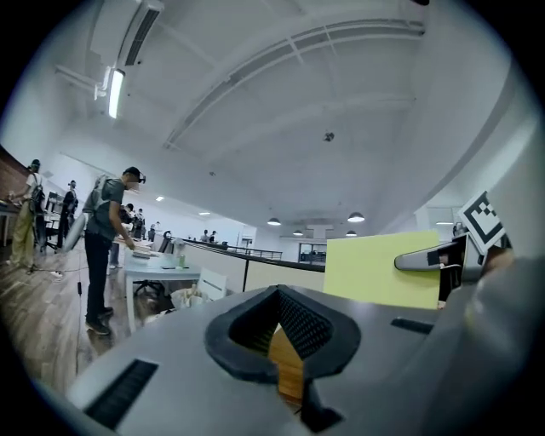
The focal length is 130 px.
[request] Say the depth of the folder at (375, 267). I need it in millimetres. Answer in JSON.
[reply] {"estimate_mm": 203}
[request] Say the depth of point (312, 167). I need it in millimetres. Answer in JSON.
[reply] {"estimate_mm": 3362}
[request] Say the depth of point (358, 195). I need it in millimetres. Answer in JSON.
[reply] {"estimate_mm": 4180}
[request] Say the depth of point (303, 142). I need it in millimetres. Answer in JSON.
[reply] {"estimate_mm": 2606}
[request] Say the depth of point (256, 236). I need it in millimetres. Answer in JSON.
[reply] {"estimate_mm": 6059}
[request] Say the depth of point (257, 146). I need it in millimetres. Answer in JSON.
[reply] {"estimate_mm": 2891}
